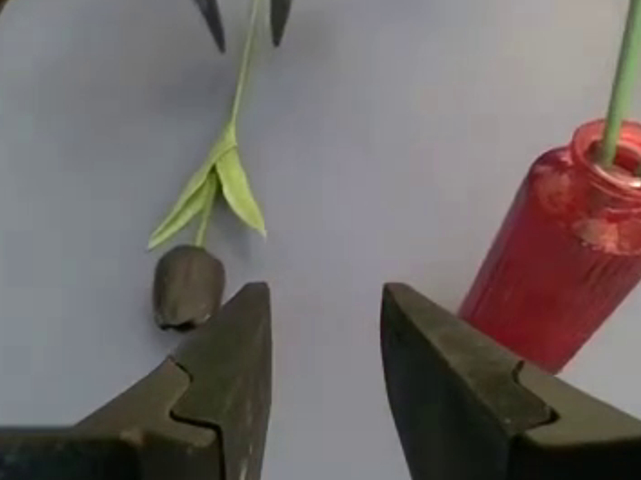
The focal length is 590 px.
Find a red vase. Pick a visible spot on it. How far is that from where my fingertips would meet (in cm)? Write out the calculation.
Where the fingertips would meet: pixel (329, 312), depth ≈ 10.9 cm
Red vase: pixel (587, 229), depth ≈ 18.7 cm
Forward = object depth - fingertip depth = 18.7 - 10.9 = 7.8 cm
Right of the fingertips ≈ 9.1 cm
Down from the fingertips ≈ -1.3 cm
Distance = √(forward² + right² + down²) = √(7.8² + 9.1² + (-1.3)²) = 12.1 cm
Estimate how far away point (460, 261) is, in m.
0.318
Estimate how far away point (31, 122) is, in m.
0.390
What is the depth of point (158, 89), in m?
0.411
